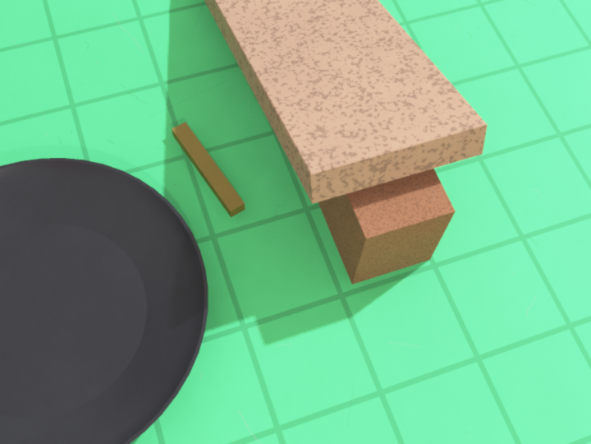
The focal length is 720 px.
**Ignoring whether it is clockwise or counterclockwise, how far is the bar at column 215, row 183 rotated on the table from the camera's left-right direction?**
Roughly 56 deg.

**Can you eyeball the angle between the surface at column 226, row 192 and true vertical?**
Roughly 90 deg.

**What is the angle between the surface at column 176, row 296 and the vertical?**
Roughly 64 deg.

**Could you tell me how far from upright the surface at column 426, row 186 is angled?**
Roughly 90 deg.

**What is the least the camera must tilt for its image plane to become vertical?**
Roughly 63 deg.

